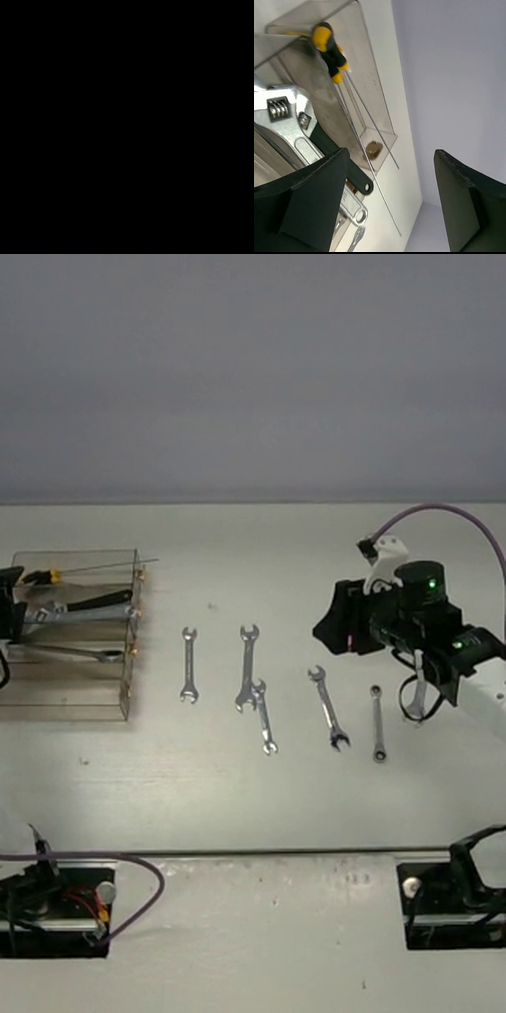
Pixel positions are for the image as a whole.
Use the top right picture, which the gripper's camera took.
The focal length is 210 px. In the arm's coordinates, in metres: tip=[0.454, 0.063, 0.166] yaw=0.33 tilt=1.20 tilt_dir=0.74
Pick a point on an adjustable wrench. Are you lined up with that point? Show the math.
Adjustable wrench: pixel (283, 112)
Going straight down, the gripper lands at: (275, 122)
Error right in the image ≈ 0.010 m
Error up in the image ≈ 0.006 m
Image right, in the arm's axes = (cos(yaw), sin(yaw)) = (cos(0.33), sin(0.33)) = (0.946, 0.324)
Image up, in the arm's axes = (-sin(yaw), cos(yaw)) = (-0.324, 0.946)
Move = error right × image right + error up × image up = 0.010 × (0.946, 0.324) + 0.006 × (-0.324, 0.946) = (0.008, 0.009) m
New position = tip + move = (0.454, 0.063) + (0.008, 0.009) = (0.462, 0.072) m
Length of the move = √(0.008² + 0.009²) = 0.012 m
Lined up (within 0.02 m)? 0.012 < 0.02, so yes
